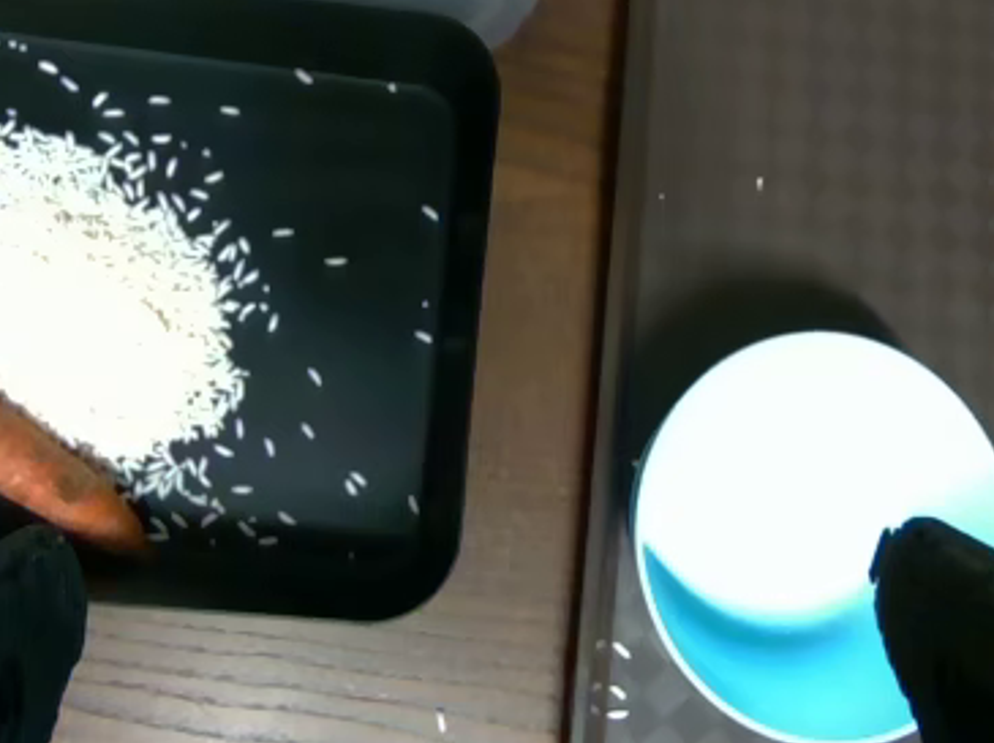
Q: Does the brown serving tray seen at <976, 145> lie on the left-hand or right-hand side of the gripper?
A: right
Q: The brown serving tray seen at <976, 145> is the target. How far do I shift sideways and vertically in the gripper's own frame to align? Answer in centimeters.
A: 19.7 cm right, 4.0 cm down
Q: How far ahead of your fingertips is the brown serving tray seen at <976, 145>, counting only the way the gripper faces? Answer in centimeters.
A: about 25.8 cm
